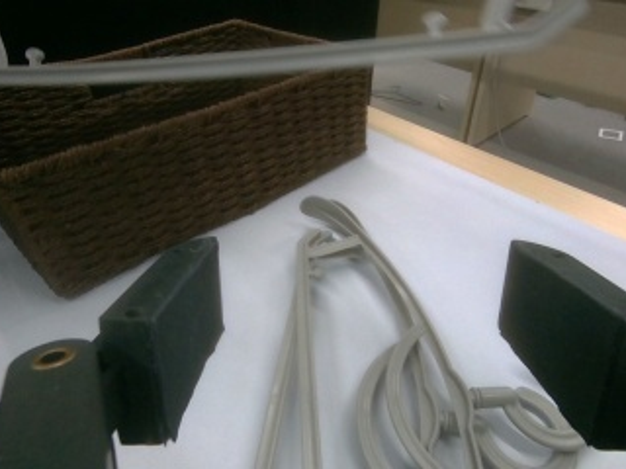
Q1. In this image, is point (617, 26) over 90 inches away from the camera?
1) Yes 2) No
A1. 2)

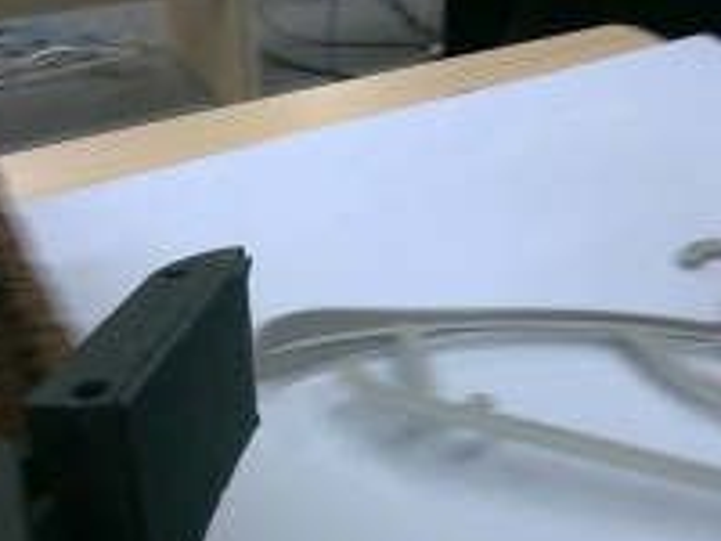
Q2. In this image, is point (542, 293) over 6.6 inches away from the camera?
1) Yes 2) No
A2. 1)

